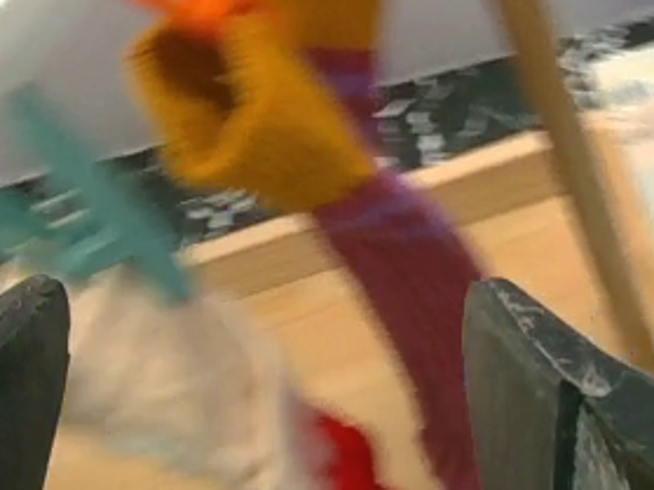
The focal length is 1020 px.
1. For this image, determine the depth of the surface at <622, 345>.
~52.2 centimetres
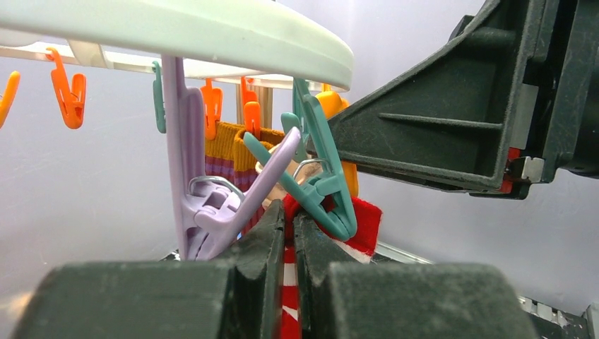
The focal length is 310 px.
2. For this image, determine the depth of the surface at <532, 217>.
~52.8 centimetres
